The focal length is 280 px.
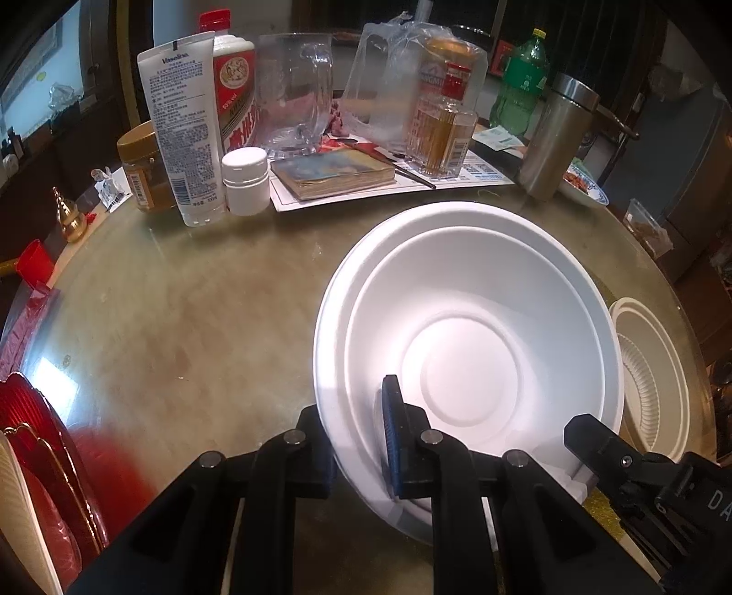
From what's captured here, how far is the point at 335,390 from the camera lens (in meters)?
0.083

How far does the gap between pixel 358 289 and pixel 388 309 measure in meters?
0.027

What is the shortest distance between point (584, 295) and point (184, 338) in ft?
0.843

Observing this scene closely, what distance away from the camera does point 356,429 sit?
0.083 meters

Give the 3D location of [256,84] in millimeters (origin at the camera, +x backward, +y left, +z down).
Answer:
(-188, 100, -212)

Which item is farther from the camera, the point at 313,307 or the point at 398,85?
the point at 398,85

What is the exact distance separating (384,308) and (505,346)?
3.14 inches

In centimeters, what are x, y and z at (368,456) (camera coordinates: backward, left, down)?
(-7.6, -0.2, 4.4)

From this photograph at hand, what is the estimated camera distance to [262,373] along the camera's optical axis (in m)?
0.169

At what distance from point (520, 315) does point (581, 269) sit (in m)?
0.046

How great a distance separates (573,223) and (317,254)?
39.7cm

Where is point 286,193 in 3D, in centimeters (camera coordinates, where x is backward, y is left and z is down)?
(-22.3, 6.6, -10.0)

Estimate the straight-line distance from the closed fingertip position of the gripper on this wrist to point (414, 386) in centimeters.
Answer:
2.7

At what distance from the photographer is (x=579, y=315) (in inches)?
4.81

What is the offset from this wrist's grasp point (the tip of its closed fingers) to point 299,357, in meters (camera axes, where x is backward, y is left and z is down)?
(-0.049, 0.041, -0.004)

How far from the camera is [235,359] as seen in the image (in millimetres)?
172

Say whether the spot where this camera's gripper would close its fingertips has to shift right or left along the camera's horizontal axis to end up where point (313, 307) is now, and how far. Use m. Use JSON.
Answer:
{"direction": "left", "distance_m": 0.036}

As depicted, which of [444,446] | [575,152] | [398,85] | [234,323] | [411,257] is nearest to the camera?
[444,446]

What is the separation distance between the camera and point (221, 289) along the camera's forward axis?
19.9cm

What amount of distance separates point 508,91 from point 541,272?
2.049ft

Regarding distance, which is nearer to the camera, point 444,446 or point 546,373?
point 444,446

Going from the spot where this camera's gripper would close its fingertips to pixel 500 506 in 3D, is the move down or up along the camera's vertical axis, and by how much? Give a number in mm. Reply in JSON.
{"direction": "down", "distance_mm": 20}

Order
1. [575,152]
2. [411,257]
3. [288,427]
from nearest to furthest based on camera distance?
[411,257] → [288,427] → [575,152]

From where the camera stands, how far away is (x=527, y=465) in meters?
0.060

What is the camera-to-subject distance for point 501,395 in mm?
138

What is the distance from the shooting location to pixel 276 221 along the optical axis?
0.807ft
